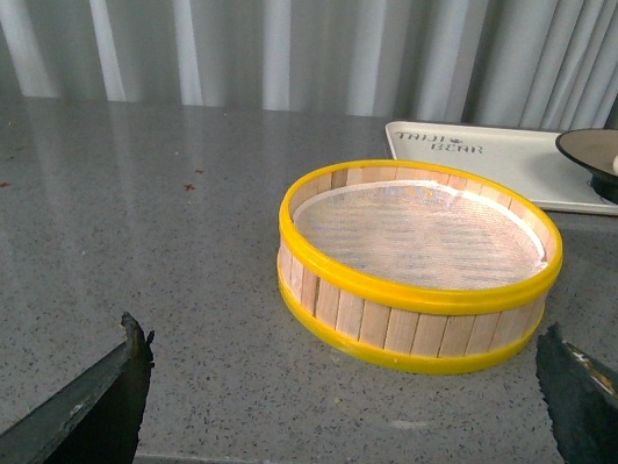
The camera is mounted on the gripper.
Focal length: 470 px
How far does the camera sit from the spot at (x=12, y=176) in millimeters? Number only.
541
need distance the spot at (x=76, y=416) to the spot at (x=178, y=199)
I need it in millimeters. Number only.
461
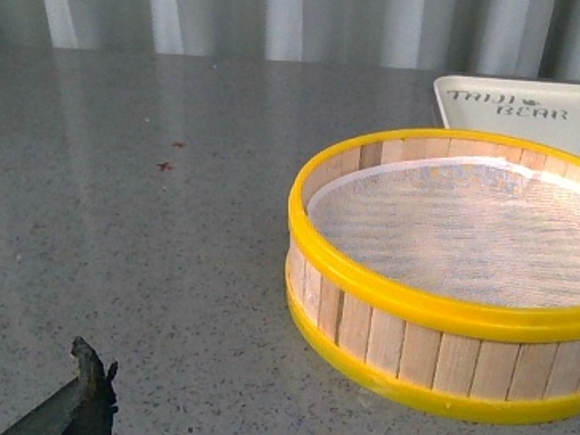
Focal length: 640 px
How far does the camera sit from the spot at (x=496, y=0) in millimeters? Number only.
769
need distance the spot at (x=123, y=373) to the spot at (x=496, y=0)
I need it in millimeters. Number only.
649
